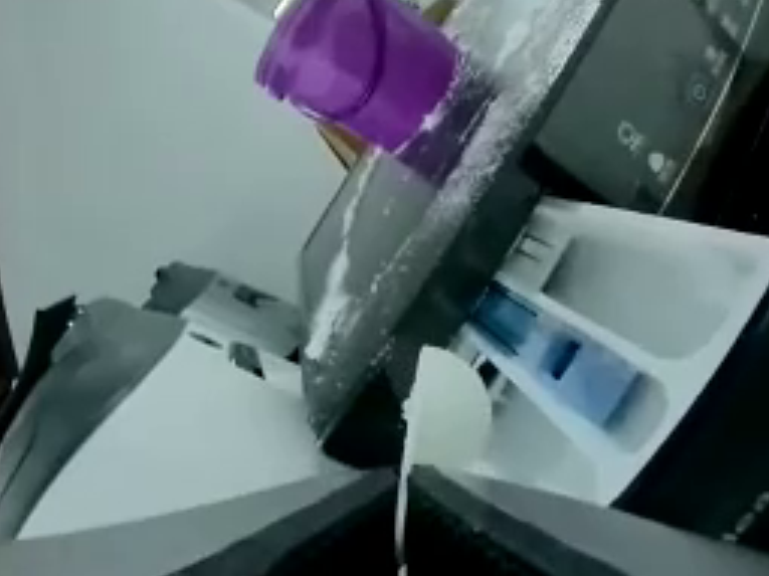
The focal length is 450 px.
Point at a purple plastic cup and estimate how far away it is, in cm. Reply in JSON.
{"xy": [357, 52], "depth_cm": 40.1}
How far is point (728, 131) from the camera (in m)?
0.246
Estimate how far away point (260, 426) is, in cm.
47.7
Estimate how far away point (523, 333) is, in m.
0.245
